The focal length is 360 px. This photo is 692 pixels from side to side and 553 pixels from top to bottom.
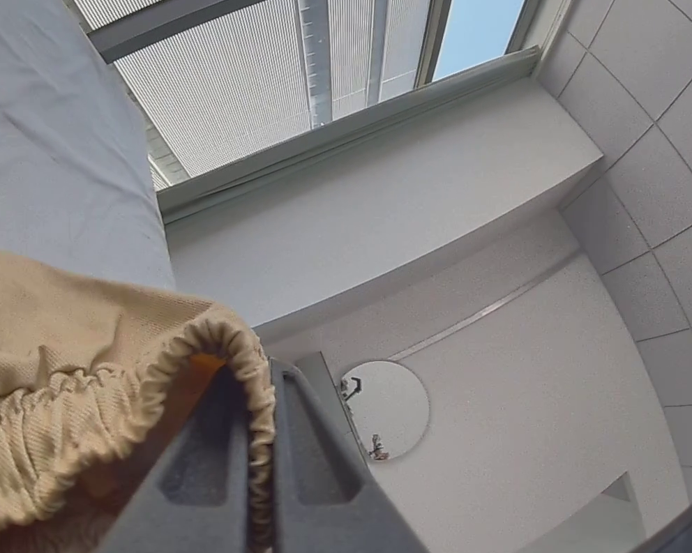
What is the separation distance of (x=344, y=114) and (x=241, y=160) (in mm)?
714

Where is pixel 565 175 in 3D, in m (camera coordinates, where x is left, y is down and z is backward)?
(-1.459, -0.568, -2.209)

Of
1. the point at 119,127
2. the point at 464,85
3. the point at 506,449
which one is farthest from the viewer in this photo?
the point at 506,449

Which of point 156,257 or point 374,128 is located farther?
point 374,128

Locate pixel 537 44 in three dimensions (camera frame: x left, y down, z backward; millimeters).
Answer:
(-1465, -1511, -2163)

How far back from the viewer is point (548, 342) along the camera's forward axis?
263.3 centimetres

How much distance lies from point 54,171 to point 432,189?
1.936 metres

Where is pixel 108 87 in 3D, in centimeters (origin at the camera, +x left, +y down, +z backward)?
(77.9, -60.7, -91.0)

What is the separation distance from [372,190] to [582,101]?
166.6 cm

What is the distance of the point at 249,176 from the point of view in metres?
1.889

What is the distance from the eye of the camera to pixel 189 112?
56.63 inches

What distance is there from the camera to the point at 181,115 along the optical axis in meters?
1.431

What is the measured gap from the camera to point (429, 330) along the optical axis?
2.585 metres

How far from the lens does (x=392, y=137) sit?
7.026 ft

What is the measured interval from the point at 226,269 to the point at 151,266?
39.14 inches

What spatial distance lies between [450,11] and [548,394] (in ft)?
8.449

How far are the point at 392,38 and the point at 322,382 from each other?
189.6cm

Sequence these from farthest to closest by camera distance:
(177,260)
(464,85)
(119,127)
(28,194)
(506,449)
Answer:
(506,449), (464,85), (177,260), (119,127), (28,194)

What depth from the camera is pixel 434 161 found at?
7.016 ft

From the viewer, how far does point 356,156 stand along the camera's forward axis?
2092mm

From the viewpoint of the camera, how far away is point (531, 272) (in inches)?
106.98

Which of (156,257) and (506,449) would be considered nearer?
(156,257)

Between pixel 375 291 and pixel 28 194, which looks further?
pixel 375 291
